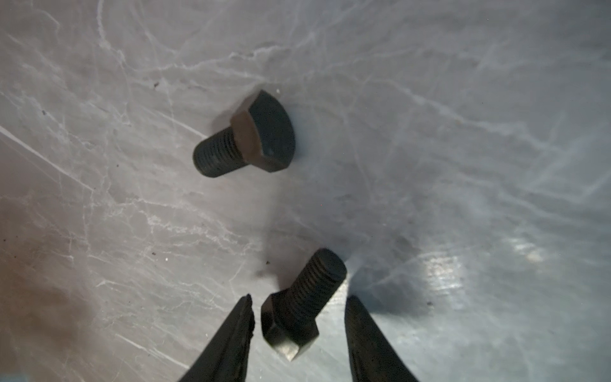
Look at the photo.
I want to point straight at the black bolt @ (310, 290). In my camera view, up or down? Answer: Camera frame says up.
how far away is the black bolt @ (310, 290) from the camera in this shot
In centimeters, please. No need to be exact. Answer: That's 8 cm.
